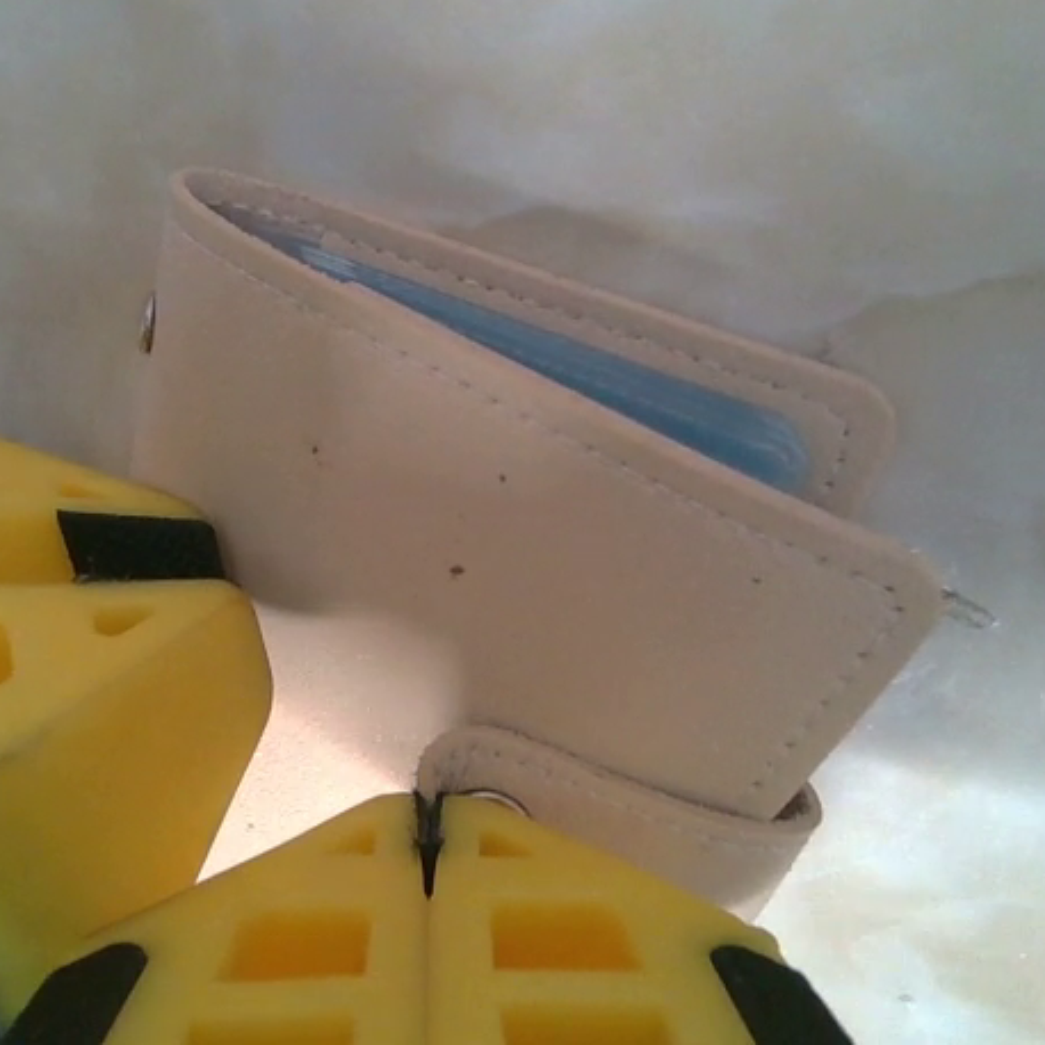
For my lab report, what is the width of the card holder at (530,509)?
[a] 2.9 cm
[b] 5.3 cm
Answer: [b]
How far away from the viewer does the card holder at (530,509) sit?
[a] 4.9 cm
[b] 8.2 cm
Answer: [b]
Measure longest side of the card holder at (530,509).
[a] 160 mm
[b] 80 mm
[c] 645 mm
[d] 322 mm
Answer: [b]
